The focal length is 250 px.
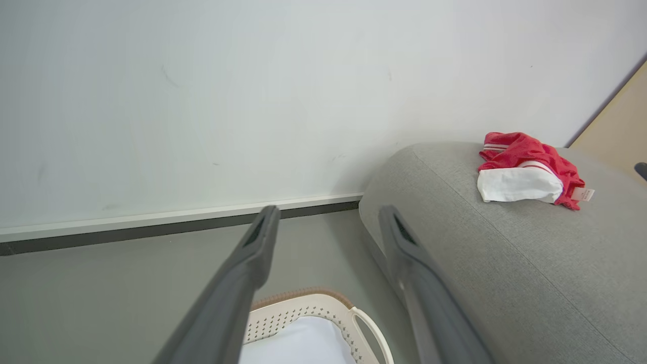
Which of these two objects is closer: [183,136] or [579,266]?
[579,266]

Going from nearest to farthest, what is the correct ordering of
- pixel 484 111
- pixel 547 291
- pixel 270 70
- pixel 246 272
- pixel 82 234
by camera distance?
1. pixel 246 272
2. pixel 547 291
3. pixel 270 70
4. pixel 82 234
5. pixel 484 111

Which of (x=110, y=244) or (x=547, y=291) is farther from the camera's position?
(x=110, y=244)

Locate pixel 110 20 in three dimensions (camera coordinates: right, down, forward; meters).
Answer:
(-0.291, -0.234, 0.318)

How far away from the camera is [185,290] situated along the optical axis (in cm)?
50.7

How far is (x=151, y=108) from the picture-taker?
1.349ft

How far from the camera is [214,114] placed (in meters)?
0.46

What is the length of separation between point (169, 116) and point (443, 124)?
71.9 cm

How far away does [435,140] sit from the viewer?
79.0cm

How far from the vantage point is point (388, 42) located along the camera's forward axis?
50.7 centimetres

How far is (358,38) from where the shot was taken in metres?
0.48

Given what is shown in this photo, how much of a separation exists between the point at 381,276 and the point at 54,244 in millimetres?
750

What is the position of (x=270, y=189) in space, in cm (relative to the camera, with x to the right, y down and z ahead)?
(-14.0, -0.5, 64.5)

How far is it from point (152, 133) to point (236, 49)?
21.3 centimetres

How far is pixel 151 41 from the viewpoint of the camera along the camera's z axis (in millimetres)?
352

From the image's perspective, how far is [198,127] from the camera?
0.47 meters

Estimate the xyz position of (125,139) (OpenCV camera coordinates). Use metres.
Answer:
(-0.350, -0.092, 0.423)

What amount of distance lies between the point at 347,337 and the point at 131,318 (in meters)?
0.40

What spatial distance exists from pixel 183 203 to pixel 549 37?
3.606ft

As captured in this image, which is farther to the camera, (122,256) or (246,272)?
(122,256)

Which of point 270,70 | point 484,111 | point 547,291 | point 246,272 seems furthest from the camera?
point 484,111

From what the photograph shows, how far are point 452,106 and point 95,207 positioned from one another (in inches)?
35.94

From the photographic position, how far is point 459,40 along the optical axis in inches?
22.52
